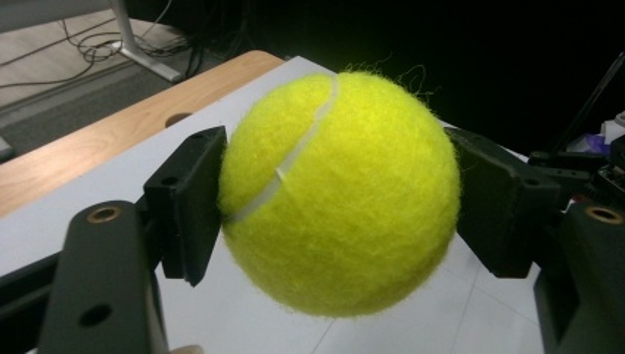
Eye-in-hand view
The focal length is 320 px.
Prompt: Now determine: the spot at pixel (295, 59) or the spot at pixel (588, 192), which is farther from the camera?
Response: spot at pixel (295, 59)

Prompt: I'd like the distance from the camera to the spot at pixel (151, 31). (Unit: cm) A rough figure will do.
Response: 203

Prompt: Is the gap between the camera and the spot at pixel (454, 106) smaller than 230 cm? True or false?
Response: True.

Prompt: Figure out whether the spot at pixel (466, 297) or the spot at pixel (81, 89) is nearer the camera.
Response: spot at pixel (466, 297)

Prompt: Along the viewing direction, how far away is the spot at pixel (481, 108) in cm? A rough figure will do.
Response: 103

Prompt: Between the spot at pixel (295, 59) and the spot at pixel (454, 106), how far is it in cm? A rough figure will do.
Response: 72

